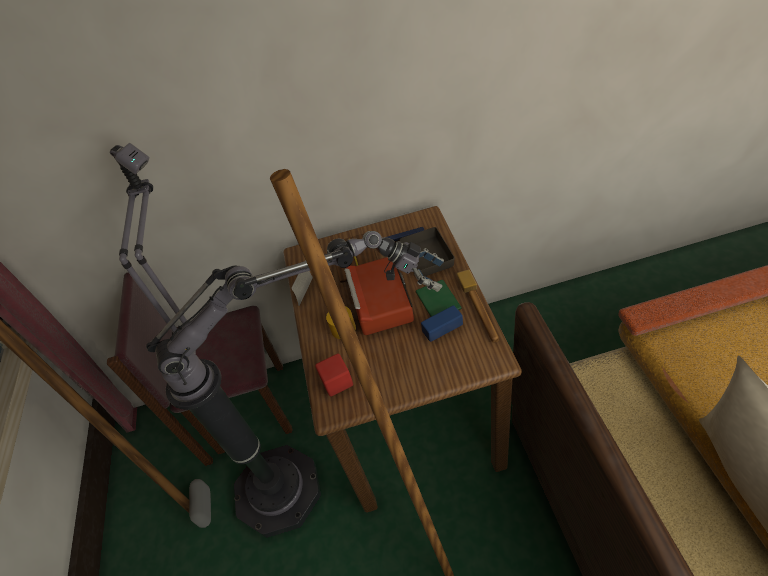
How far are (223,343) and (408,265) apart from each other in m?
1.086

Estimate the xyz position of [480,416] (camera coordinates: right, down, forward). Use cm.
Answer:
(43.1, 57.4, 240.8)

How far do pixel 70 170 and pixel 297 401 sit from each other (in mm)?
1393

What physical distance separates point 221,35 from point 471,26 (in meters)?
0.782

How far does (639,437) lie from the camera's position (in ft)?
5.703

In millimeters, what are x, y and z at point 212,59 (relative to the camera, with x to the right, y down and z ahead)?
(-515, -686, 1619)

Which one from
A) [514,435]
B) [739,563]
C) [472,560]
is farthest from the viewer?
[514,435]

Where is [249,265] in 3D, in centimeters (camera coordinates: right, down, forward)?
(-55.7, -9.3, 223.2)

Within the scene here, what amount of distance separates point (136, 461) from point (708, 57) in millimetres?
2573

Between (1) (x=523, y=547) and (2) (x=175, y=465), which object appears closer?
(1) (x=523, y=547)

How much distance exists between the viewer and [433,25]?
5.603 feet

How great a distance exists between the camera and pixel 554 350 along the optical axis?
1.592 meters

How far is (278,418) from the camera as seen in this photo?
93.56 inches

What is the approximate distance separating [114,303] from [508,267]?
5.827ft

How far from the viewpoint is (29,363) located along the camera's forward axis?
144.7cm

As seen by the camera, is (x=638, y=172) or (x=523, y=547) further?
(x=638, y=172)

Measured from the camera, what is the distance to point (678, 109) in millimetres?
2196

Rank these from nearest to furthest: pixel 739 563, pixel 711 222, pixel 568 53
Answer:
pixel 739 563 → pixel 568 53 → pixel 711 222

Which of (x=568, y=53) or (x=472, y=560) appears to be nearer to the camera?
(x=568, y=53)

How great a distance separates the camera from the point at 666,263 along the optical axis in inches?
110.84

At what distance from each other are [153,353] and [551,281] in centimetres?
193.1

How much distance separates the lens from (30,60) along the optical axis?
1504 mm

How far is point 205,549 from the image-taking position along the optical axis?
7.231ft
